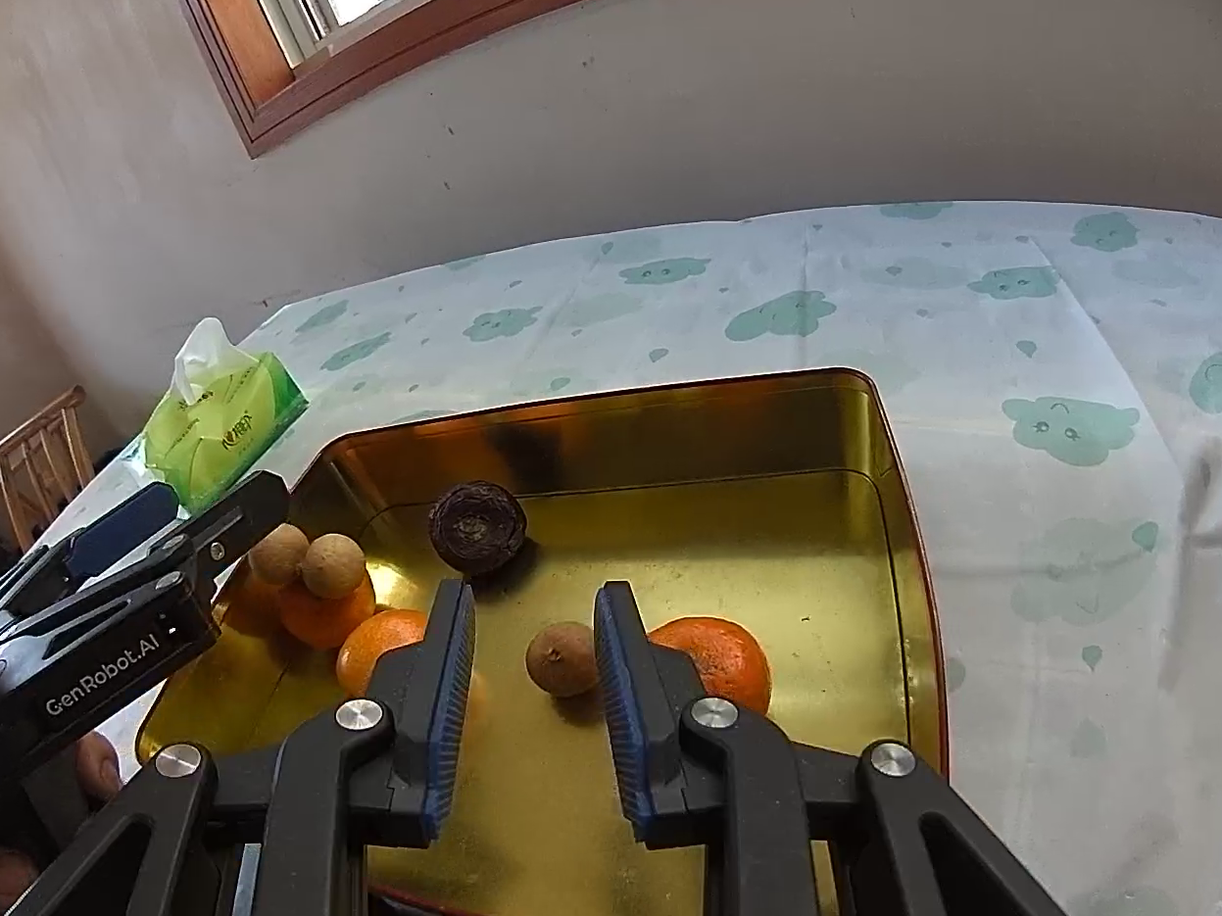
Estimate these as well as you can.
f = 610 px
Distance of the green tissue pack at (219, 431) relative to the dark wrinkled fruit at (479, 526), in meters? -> 0.255 meters.
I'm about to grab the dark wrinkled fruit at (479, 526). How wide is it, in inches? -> 1.5 inches.
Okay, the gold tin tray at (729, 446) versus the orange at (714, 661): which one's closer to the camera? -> The orange.
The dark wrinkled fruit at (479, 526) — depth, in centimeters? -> 23.5 centimeters.
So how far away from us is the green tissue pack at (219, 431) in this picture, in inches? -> 15.3 inches.
